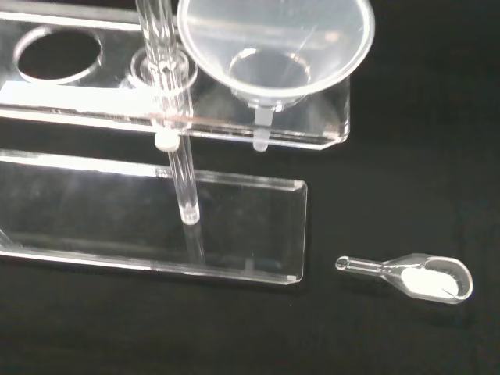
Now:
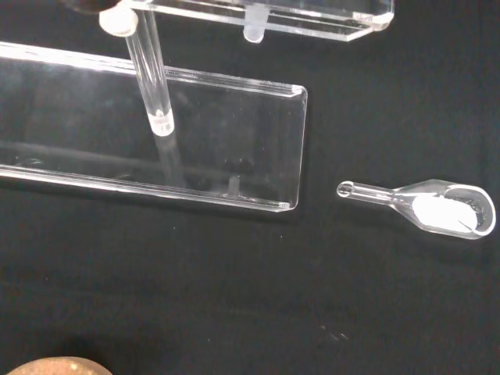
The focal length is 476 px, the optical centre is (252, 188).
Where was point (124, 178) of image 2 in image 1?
[159, 259]
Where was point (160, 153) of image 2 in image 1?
[187, 238]
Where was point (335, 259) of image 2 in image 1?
[338, 324]
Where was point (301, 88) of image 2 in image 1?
[302, 183]
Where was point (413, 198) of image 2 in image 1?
[400, 269]
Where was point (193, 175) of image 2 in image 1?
[215, 255]
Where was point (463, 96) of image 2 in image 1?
[437, 184]
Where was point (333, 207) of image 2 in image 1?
[334, 278]
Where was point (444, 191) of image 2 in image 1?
[424, 262]
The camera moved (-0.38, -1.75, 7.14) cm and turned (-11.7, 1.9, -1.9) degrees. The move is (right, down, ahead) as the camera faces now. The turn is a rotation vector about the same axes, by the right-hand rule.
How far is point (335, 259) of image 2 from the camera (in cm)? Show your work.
In image 1: (338, 324)
Lens distortion: small
With the camera's turn undone = (338, 324) rotated by (11.7, -1.9, 1.9) degrees = (316, 225)
Parallax in y = 225 - 259 = -34 px
Pixels from centre = 225 - 188 = 37 px
Depth = (focal length × move down - pixels from centre × move ahead) / parallax = (476 × (-1.75) - 37 × 7.14) / (-34) = (-833 - 264.18) / (-34) = -1097.18 / (-34) = 32.3 cm
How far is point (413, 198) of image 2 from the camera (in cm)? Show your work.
In image 1: (400, 269)
Lens distortion: small
With the camera's turn undone = (400, 269) rotated by (11.7, -1.9, 1.9) degrees = (380, 175)
Parallax in x = 380 - 413 = -33 px
Pixels from centre = 380 - 252 = 128 px
Depth = (focal length × move right - pixels from centre × move ahead) / parallax = (476 × (-0.38) - 128 × 7.14) / (-33) = (-180.88 - 913.92) / (-33) = -1094.8 / (-33) = 33.2 cm
